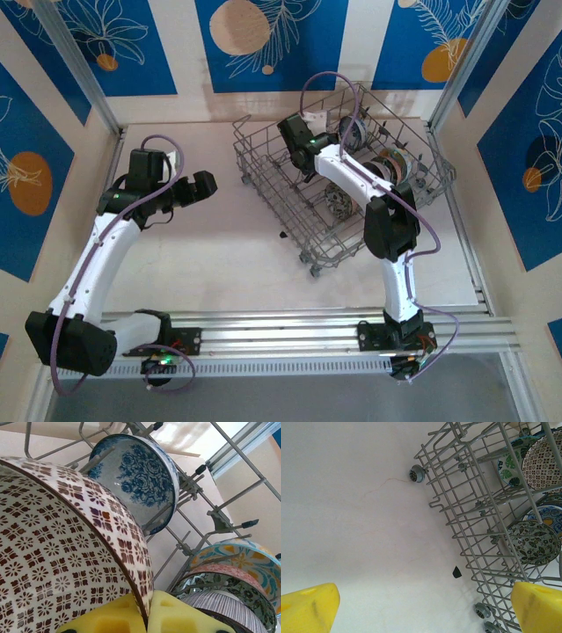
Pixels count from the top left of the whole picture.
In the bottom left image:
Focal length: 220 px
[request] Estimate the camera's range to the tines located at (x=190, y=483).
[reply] It's 32.7 centimeters away.
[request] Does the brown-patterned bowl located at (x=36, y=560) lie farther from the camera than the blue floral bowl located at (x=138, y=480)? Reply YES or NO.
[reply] NO
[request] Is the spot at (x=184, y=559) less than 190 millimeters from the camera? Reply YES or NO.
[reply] NO
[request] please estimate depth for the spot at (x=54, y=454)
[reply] 30.7 centimeters.
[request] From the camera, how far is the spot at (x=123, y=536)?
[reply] 7.4 centimeters from the camera.
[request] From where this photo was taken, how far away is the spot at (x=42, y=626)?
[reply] That's 13.5 centimeters.
